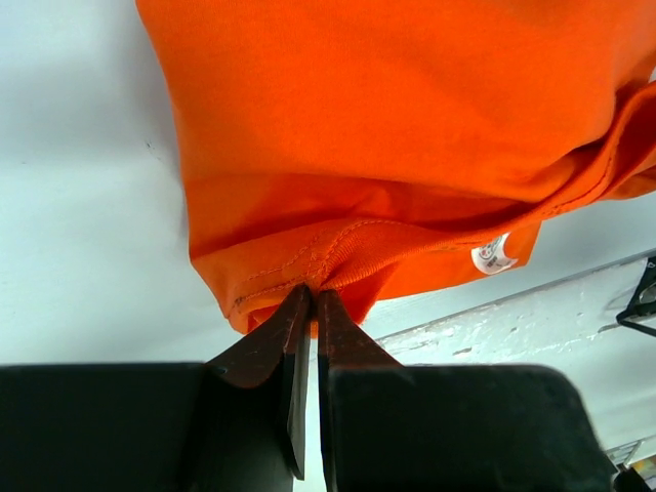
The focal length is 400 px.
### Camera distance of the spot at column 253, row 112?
4.9 inches.

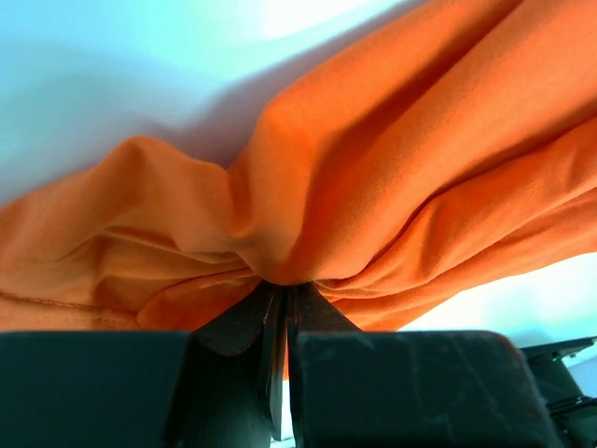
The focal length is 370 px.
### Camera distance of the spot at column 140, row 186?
4.1 inches.

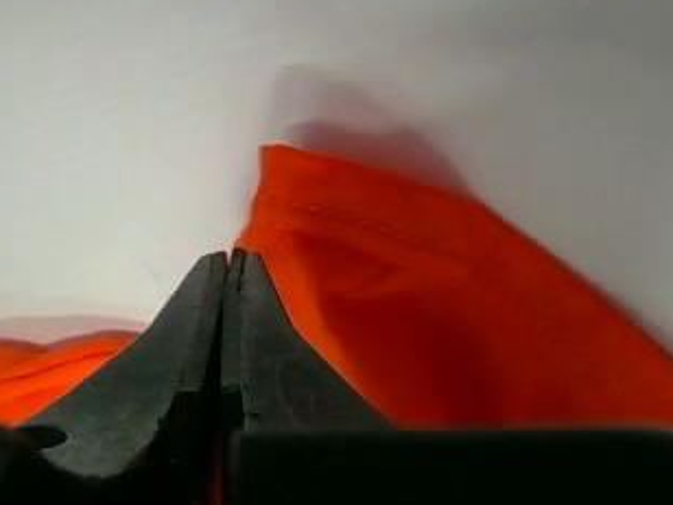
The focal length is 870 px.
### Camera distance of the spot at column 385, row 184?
7.3 inches.

